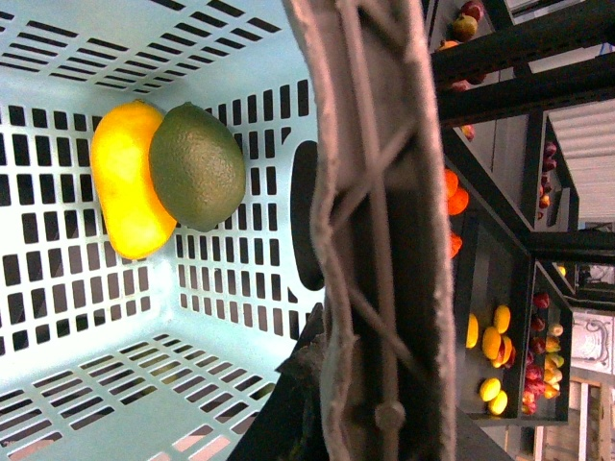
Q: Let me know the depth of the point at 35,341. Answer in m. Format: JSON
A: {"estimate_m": 0.266}
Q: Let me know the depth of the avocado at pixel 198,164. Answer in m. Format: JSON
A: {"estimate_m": 0.248}
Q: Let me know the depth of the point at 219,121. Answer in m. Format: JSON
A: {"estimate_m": 0.275}
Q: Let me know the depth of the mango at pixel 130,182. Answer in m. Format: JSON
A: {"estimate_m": 0.254}
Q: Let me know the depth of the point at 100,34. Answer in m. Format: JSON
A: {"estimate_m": 0.201}
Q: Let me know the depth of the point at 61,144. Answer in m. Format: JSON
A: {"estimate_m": 0.267}
